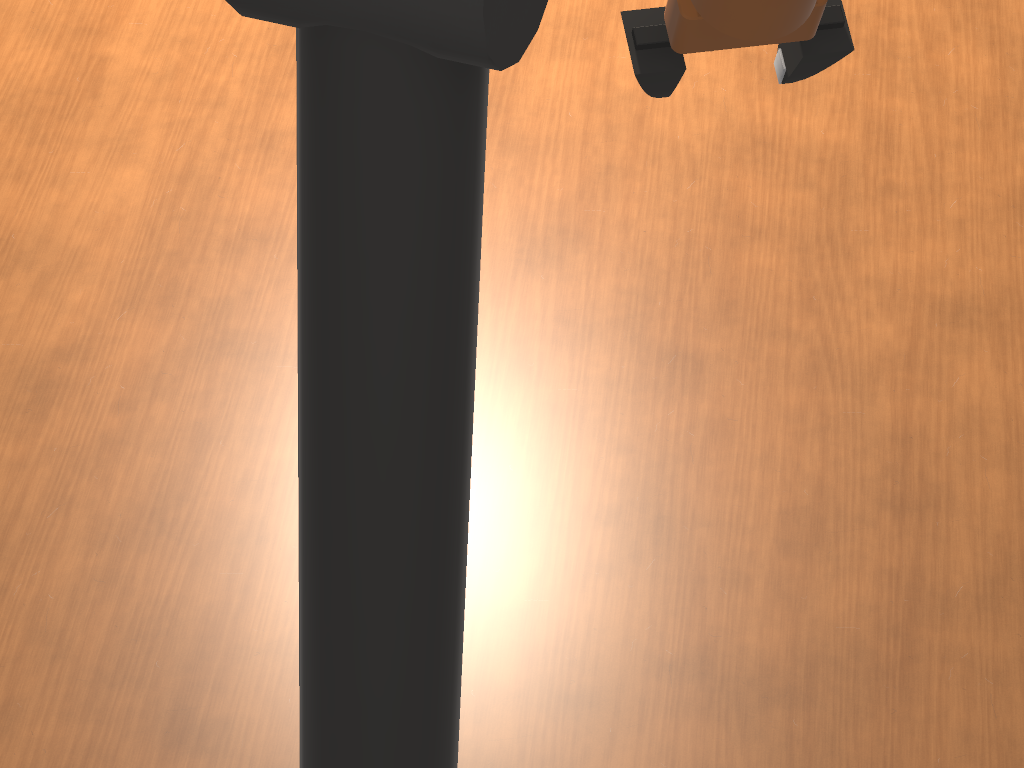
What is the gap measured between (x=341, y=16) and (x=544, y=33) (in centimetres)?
116.6

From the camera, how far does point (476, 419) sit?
1.611m

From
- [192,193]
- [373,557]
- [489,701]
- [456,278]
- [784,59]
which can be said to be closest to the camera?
[456,278]

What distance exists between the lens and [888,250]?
173.3 cm

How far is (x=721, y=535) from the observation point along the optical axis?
153.6 cm

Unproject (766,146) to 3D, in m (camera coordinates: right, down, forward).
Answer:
(0.183, -0.171, 1.818)

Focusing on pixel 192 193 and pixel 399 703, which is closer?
pixel 399 703

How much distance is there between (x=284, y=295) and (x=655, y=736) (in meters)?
0.445

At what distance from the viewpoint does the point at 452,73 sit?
0.787 metres

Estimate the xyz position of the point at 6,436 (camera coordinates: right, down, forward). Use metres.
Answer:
(-0.320, 0.033, 1.599)

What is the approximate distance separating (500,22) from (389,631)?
0.252 meters

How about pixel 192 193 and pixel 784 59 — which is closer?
pixel 784 59

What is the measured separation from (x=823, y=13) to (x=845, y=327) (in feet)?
1.396

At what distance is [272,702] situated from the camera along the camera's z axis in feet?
4.726

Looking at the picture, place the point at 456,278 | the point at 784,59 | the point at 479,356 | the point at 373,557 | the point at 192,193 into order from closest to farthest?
1. the point at 456,278
2. the point at 373,557
3. the point at 784,59
4. the point at 479,356
5. the point at 192,193

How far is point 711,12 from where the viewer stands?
4.008 ft

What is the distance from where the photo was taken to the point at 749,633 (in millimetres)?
1478

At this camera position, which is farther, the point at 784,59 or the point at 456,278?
the point at 784,59

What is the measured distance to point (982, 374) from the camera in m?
1.641

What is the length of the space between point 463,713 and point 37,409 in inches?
14.69

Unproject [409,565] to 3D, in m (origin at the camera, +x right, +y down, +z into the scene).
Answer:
(-0.036, 0.064, 0.897)

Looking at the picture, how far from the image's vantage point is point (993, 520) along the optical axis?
1545mm

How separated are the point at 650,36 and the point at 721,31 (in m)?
0.051
